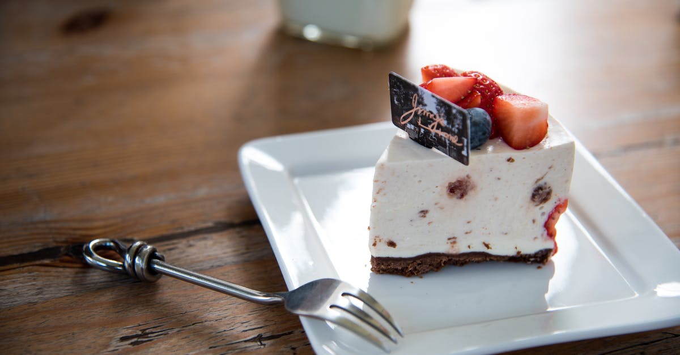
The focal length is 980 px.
i need the depth for the slice of cheesecake
Roughly is fine. Tell me briefly.
It's roughly 0.41 m from the lens.
the depth at the blueberry? Roughly is fine. Tell me briefly.
Approximately 0.39 m.
What's the range from the camera to the silver fork? Roughly is fine. Tell me briefly.
Close to 0.38 m.
How far away from the viewer does the spot at x=11, y=165 sit? Roughly is fine. Tell me briefly.
That's 0.49 m.
